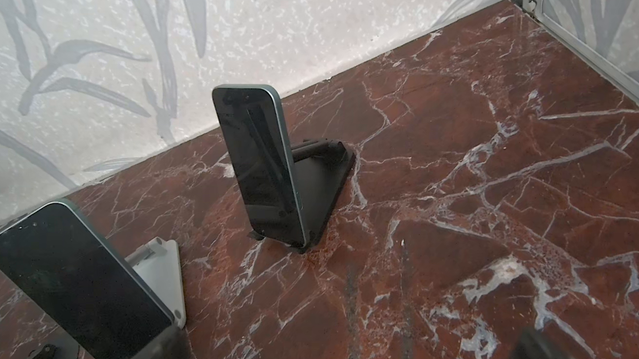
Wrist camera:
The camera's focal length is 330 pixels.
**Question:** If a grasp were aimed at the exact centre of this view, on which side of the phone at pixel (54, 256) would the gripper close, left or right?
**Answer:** right

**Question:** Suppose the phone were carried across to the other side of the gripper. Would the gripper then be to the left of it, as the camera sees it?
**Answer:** yes

